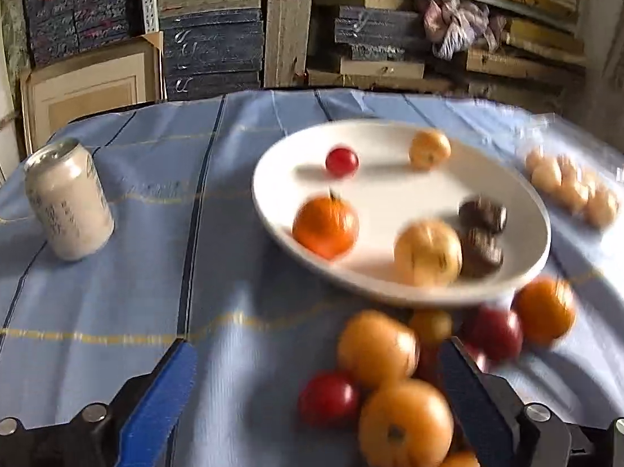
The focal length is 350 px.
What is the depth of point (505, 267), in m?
0.24
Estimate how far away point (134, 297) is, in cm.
22.2
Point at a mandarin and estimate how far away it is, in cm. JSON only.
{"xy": [326, 226], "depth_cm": 22.1}
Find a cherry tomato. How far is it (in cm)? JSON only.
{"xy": [342, 162], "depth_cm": 31.8}
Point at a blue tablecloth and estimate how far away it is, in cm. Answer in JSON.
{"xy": [91, 305], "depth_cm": 21.3}
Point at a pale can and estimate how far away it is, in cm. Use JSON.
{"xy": [69, 207], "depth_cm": 21.0}
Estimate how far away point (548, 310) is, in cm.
18.0
